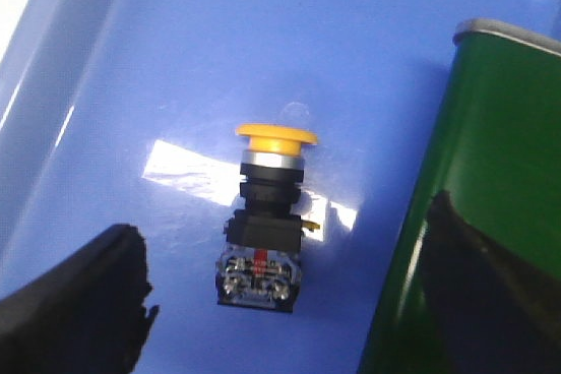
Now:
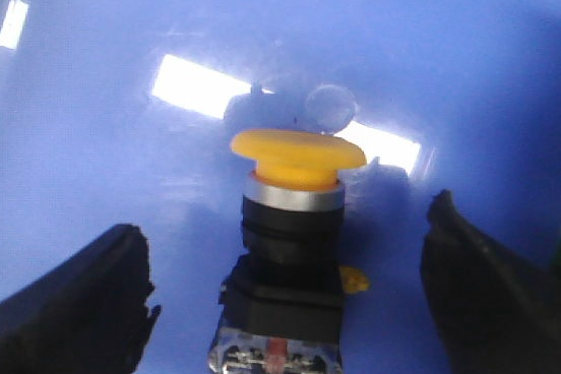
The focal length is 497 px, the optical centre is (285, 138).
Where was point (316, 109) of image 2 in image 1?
[287, 118]
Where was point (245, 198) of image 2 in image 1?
[242, 164]
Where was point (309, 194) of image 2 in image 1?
[282, 157]
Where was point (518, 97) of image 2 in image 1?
[414, 112]
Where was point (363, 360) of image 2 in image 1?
[318, 288]
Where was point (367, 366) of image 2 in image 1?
[321, 292]
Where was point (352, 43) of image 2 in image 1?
[309, 77]
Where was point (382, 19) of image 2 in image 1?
[328, 63]
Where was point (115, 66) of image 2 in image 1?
[156, 89]
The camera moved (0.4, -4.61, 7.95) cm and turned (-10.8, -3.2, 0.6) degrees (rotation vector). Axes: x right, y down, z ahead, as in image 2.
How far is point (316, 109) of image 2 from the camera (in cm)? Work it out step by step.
In image 1: (287, 118)
Lens distortion: small
Without the rotation = (287, 118) rotated by (10.8, 3.2, -0.6) degrees = (315, 22)
Shift in y = 22 - 109 = -87 px
Pixels from centre = 22 - 138 = -116 px
Depth = (focal length * move down - pixels from centre * move ahead) / shift = (497 * (-4.61) - (-116) * 7.95) / (-87) = (-2291.17 - (-922.2)) / (-87) = -1368.97 / (-87) = 15.7 cm
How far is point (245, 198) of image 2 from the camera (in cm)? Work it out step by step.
In image 1: (242, 164)
Lens distortion: small
Without the rotation = (242, 164) rotated by (10.8, 3.2, -0.6) degrees = (269, 70)
Shift in y = 70 - 198 = -128 px
Pixels from centre = 70 - 138 = -68 px
Depth = (focal length * move down - pixels from centre * move ahead) / shift = (497 * (-4.61) - (-68) * 7.95) / (-128) = (-2291.17 - (-540.6)) / (-128) = -1750.57 / (-128) = 13.7 cm
